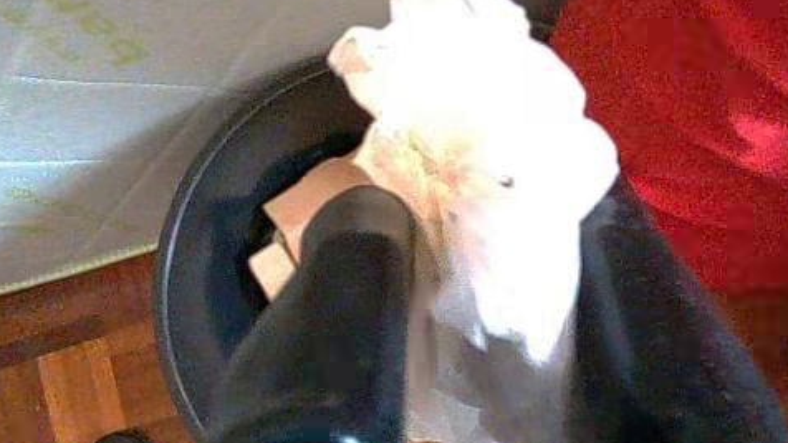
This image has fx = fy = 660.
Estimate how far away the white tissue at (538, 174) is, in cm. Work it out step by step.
Physical size ≈ 2.6 cm
Edges: (408, 203), (616, 158)
Size in the image = sqrt((616 - 408)^2 + (203 - 158)^2) = 213 px
Depth = focal length * physical size / size in the image = 660 * 2.6 / 213 = 8.1 cm
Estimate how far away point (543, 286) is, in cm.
6.8
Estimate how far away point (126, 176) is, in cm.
46.8
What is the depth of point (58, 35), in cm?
29.8
